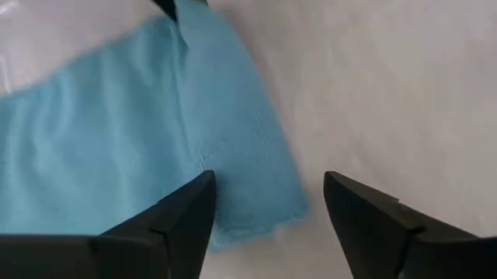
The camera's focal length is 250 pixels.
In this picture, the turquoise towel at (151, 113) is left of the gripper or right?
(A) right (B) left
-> (B) left
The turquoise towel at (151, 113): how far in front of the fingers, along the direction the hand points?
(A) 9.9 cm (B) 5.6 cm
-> (B) 5.6 cm
